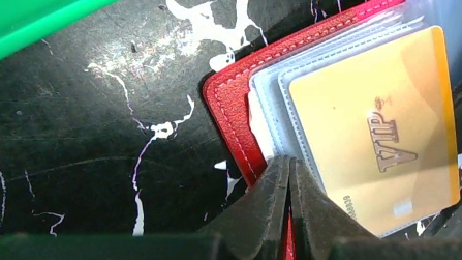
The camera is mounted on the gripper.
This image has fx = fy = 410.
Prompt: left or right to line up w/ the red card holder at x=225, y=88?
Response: I'd say left.

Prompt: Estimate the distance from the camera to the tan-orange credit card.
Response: It's about 14.1 cm away.

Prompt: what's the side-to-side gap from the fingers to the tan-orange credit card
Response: My estimate is 3.1 cm right.

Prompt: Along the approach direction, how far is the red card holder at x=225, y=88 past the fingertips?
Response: Approximately 0.6 cm.

